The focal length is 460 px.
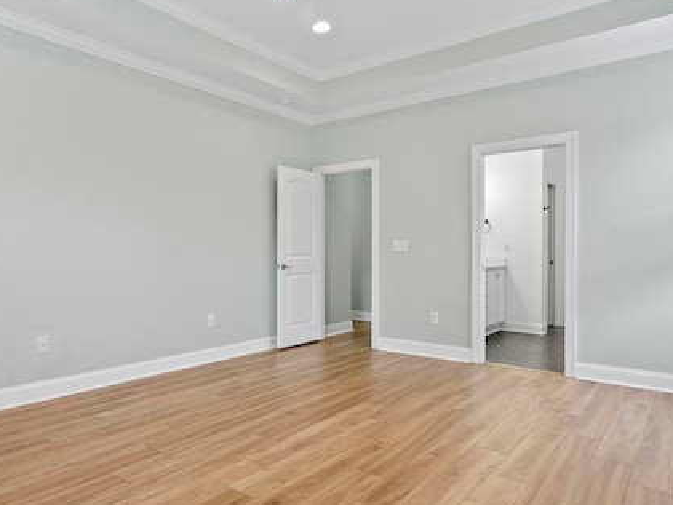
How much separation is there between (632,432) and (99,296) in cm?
393

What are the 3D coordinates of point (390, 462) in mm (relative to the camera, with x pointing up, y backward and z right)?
(-1120, -2488, 279)

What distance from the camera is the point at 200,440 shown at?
270 centimetres

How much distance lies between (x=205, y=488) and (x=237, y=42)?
12.3 feet

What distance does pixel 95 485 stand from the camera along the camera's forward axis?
2.15 metres

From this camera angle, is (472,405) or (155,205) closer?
(472,405)

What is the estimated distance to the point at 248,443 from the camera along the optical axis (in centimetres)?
268

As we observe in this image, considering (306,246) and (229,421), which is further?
(306,246)

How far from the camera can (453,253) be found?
16.1ft

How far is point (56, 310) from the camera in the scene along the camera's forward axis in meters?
3.41

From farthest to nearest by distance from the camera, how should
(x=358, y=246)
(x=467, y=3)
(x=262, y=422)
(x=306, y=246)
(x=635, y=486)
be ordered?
1. (x=358, y=246)
2. (x=306, y=246)
3. (x=467, y=3)
4. (x=262, y=422)
5. (x=635, y=486)

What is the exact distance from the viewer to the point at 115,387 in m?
3.67

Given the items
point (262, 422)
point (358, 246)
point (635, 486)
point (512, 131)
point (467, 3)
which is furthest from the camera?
point (358, 246)

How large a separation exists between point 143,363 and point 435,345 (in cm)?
295

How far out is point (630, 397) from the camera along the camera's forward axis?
3728 millimetres

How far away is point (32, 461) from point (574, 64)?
4982 mm

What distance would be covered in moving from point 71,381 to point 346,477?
2.45m

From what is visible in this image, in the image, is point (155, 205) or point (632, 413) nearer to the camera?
point (632, 413)

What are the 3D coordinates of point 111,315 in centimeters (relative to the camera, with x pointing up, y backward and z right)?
(-54, -377, -193)

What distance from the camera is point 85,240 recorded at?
3598 mm

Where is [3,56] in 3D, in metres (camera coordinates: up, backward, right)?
(1.41, -3.11, -2.39)

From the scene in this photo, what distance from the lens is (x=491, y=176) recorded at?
6.98 meters

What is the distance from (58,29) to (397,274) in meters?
3.91
